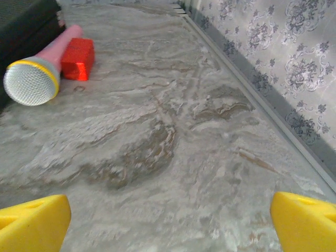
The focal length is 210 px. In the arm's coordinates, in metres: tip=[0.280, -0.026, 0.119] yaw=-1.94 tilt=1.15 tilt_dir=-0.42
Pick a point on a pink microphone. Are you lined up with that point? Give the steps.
Pink microphone: pixel (39, 73)
Where the gripper would land if lowered straight down: (157, 247)
Error right in the picture ≈ -0.136 m
Error up in the picture ≈ 0.154 m
Picture right, in the arm's axes = (cos(yaw), sin(yaw)) = (cos(-1.94), sin(-1.94)) = (-0.361, -0.933)
Picture up, in the arm's axes = (-sin(yaw), cos(yaw)) = (0.933, -0.361)
Move = error right * picture right + error up * picture up = -0.136 * (-0.361, -0.933) + 0.154 * (0.933, -0.361) = (0.193, 0.071) m
Goal = tip + move = (0.280, -0.026) + (0.193, 0.071) = (0.473, 0.045) m
Distance to move = sqrt(0.193^2 + 0.071^2) = 0.206 m
Lined up (within 0.02 m)? 0.206 >= 0.02, so no
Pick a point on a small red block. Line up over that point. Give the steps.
Small red block: pixel (77, 58)
Where the gripper would land if lowered straight down: (157, 247)
Error right in the picture ≈ -0.112 m
Error up in the picture ≈ 0.207 m
Picture right, in the arm's axes = (cos(yaw), sin(yaw)) = (cos(-1.94), sin(-1.94)) = (-0.361, -0.933)
Picture up, in the arm's axes = (-sin(yaw), cos(yaw)) = (0.933, -0.361)
Move = error right * picture right + error up * picture up = -0.112 * (-0.361, -0.933) + 0.207 * (0.933, -0.361) = (0.234, 0.030) m
Goal = tip + move = (0.280, -0.026) + (0.234, 0.030) = (0.514, 0.004) m
Distance to move = sqrt(0.234^2 + 0.030^2) = 0.236 m
Lined up to begin with (within 0.02 m)? 0.236 >= 0.02, so no
